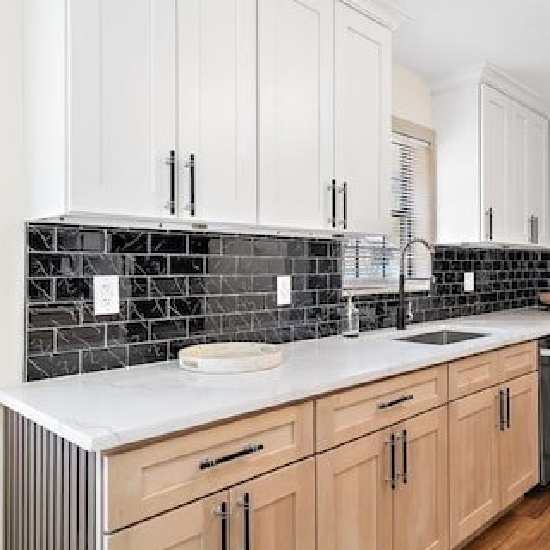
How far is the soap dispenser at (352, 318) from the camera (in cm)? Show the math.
Opposite edges: (351, 294), (351, 337)
Real size: about 20.7 cm
Apparent size = 337 - 294 = 43 px
Focal length: about 540 px
Depth = focal length * real size / apparent size = 540 * 20.7 / 43 = 260.0 cm
